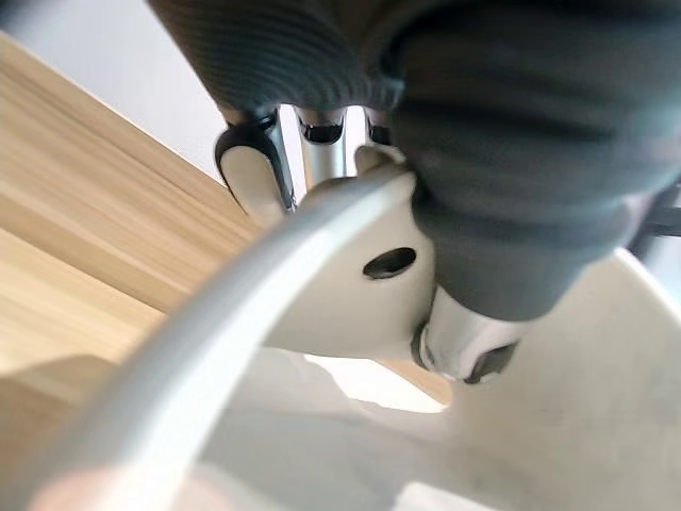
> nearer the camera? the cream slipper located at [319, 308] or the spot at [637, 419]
the cream slipper located at [319, 308]
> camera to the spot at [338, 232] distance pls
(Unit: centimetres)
about 6.2 cm
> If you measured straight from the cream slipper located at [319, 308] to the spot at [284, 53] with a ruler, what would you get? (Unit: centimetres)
about 5.6 cm
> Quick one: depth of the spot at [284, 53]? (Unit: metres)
about 0.061 m
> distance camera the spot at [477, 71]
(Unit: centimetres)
about 4.8 cm
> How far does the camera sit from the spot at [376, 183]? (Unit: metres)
about 0.066 m
